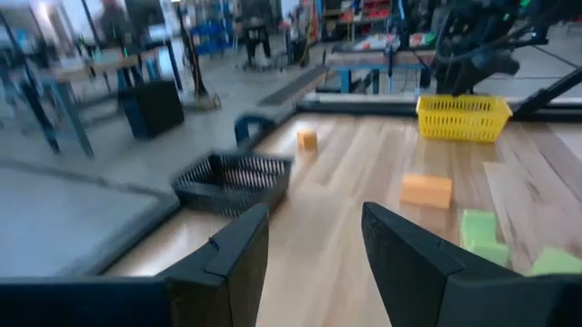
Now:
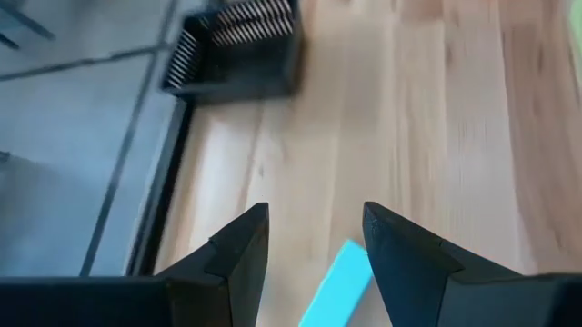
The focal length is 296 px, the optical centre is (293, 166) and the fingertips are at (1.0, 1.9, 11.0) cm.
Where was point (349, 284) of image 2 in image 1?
out of view
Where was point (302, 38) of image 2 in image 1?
[284, 193]
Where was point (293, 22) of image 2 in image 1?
[281, 179]
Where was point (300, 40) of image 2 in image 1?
[282, 193]
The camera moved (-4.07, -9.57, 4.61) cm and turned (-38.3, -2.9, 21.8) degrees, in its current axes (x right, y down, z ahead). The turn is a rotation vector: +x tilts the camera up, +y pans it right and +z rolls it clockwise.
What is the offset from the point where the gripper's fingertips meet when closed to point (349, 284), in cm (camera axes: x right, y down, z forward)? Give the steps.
Match in image 1: out of view, so can't triangulate
Depth ≈ 21.8 cm
Right of the camera = (x - centre x) · depth / focal length = (349 - 293) · 21.8 / 296 = 4.1 cm
Down from the camera = (y - centre y) · depth / focal length = (284 - 166) · 21.8 / 296 = 8.7 cm
From the fingertips = (right, down, depth) - fingertips = (4.1, 8.7, 21.8) - (1.0, 1.9, 11.0) = (3.1, 6.8, 10.8) cm
Between the fingers? no
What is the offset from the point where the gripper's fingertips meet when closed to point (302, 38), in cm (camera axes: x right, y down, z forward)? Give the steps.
Match in image 1: (284, 193)
Lens distortion: small
Without the rotation = (284, 193) rotated by (38.3, 2.9, -21.8) degrees = (268, -22)
Parallax in y = -22 - 38 = -60 px
Pixels from centre = -22 - 166 = -188 px
Depth = (focal length · move down - pixels from centre · move ahead) / parallax = (296 · (-9.57) - (-188) · 4.61) / (-60) = (-2832.72 - (-866.68)) / (-60) = -1966.04 / (-60) = 32.8 cm
Right of the camera = (x - centre x) · depth / focal length = (302 - 293) · 32.8 / 296 = 1.0 cm
Down from the camera = (y - centre y) · depth / focal length = (38 - 166) · 32.8 / 296 = -14.2 cm
From the fingertips = (right, down, depth) - fingertips = (1.0, -14.2, 32.8) - (1.0, 1.9, 11.0) = (0.0, -16.1, 21.8) cm
Between the fingers? no
